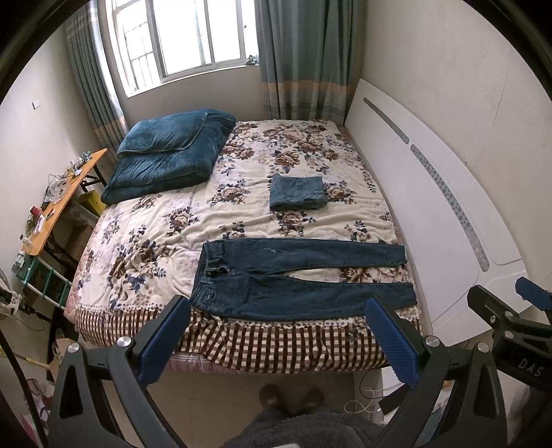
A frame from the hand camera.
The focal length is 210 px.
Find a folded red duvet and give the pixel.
Folded red duvet not visible.

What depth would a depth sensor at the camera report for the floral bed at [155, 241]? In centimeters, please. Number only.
89.0

